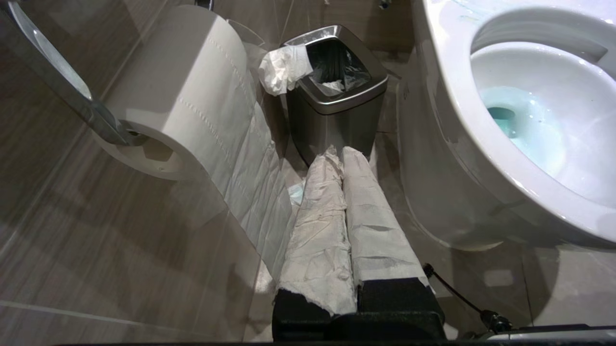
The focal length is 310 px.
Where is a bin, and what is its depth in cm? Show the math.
Pixel: (332, 116)
Edges: (287, 98), (386, 87)
Size in the image = √((386 - 287)² + (98 - 87)²) = 100 px
True size ≈ 21.9 cm
Depth = focal length · true size / size in the image = 310 · 21.9 / 100 = 67.9 cm
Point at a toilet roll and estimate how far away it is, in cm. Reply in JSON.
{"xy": [183, 92], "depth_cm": 18.3}
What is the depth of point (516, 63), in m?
0.597
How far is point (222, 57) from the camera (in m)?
0.212
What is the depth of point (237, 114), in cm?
23.7
